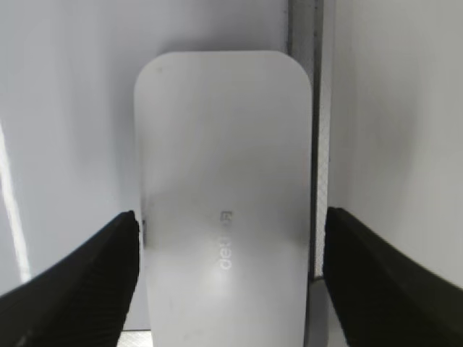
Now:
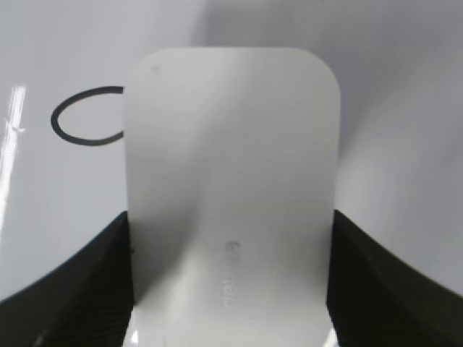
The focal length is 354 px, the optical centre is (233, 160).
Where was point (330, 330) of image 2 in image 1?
moved
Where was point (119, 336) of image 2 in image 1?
on the gripper
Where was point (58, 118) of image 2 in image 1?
out of view
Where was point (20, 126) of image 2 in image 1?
out of view
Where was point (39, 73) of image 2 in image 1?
out of view
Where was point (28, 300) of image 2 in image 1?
on the gripper
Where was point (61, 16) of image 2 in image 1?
out of view
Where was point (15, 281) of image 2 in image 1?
out of view
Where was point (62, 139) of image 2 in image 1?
out of view
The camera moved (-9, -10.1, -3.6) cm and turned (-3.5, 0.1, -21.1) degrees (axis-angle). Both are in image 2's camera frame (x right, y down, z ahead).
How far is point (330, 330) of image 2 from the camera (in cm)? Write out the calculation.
Same point in image 1: it moved, so can't triangulate
Depth ≈ 11.5 cm
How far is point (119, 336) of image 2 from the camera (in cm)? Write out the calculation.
Same point in image 1: it moves with the camera, so can't triangulate
Depth ≈ 9.6 cm
